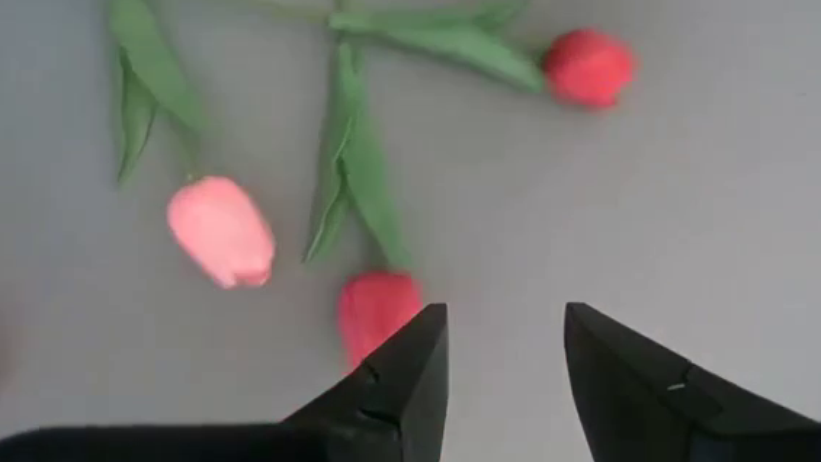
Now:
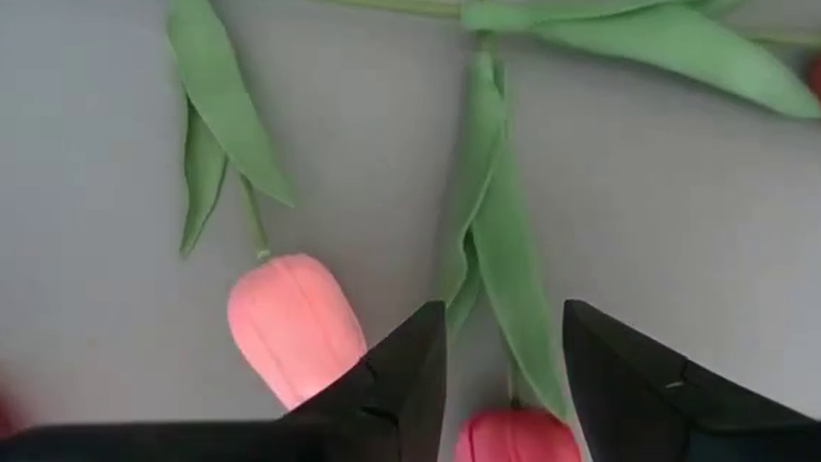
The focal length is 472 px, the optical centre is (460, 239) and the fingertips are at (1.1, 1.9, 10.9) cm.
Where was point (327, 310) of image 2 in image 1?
[246, 215]
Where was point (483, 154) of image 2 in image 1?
[347, 109]
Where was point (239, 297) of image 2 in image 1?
[176, 206]
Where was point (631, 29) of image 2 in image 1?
[438, 34]
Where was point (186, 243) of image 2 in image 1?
[122, 175]
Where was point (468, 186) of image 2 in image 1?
[337, 130]
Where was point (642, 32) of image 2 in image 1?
[445, 36]
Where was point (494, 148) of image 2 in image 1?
[355, 106]
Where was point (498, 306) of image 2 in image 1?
[364, 206]
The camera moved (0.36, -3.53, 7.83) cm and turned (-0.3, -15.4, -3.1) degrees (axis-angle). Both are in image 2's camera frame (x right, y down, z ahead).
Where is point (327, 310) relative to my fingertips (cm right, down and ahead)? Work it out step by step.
In image 1: (246, 215)
Lens distortion: small
Corrected for the turn = (246, 215) rotated by (0.3, 15.4, 3.1) degrees = (387, 207)
Disparity in y = 207 - 310 = -103 px
Pixels from centre = 207 - 239 = -32 px
Depth = (focal length * move down - pixels from centre * move ahead) / disparity = (472 * (-3.53) - (-32) * 7.83) / (-103) = (-1666.16 - (-250.56)) / (-103) = -1415.6 / (-103) = 13.7 cm
Right of the camera = (x - centre x) * depth / focal length = (327 - 460) * 13.7 / 472 = -3.9 cm
Down from the camera = (y - centre y) * depth / focal length = (310 - 239) * 13.7 / 472 = 2.1 cm
Offset = (right, down, depth) - fingertips = (-3.9, 2.1, 13.7) - (1.1, 1.9, 10.9) = (-5.0, 0.2, 2.8) cm
Between the fingers? no
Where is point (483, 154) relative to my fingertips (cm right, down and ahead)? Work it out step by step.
In image 1: (347, 109)
Lens distortion: small
Corrected for the turn = (347, 109) rotated by (0.3, 15.4, 3.1) degrees = (483, 107)
Disparity in y = 107 - 154 = -47 px
Pixels from centre = 107 - 239 = -132 px
Depth = (focal length * move down - pixels from centre * move ahead) / disparity = (472 * (-3.53) - (-132) * 7.83) / (-47) = (-1666.16 - (-1033.56)) / (-47) = -632.6 / (-47) = 13.5 cm
Right of the camera = (x - centre x) * depth / focal length = (483 - 460) * 13.5 / 472 = 0.7 cm
Down from the camera = (y - centre y) * depth / focal length = (154 - 239) * 13.5 / 472 = -2.4 cm
Offset = (right, down, depth) - fingertips = (0.7, -2.4, 13.5) - (1.1, 1.9, 10.9) = (-0.4, -4.3, 2.6) cm
Between the fingers? no
